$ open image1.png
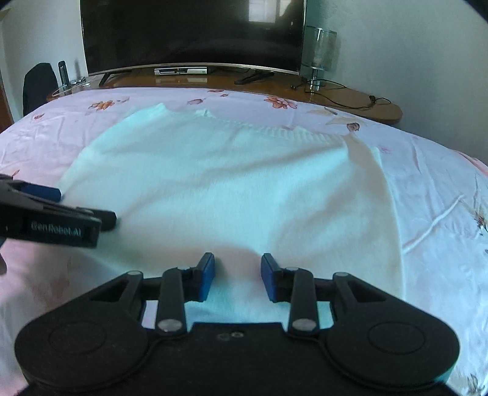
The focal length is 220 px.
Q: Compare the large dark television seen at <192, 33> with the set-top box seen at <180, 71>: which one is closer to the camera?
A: large dark television
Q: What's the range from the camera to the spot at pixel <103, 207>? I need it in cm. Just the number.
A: 19.0
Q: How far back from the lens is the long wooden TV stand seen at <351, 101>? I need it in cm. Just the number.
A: 74.4
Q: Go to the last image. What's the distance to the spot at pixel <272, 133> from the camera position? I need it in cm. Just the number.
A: 30.5
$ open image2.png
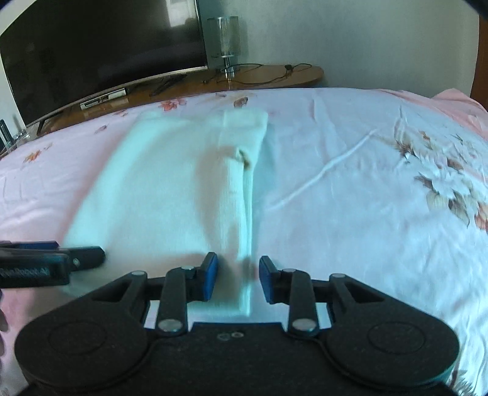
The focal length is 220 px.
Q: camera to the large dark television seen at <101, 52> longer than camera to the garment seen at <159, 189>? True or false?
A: True.
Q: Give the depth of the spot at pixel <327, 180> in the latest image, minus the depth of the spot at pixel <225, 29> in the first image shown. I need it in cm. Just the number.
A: -47.3
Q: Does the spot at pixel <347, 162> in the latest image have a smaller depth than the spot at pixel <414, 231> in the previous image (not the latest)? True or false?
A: False.
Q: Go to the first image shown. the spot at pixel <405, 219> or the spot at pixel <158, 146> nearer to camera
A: spot at pixel <405, 219>
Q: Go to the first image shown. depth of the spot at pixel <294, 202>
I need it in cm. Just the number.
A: 20.6
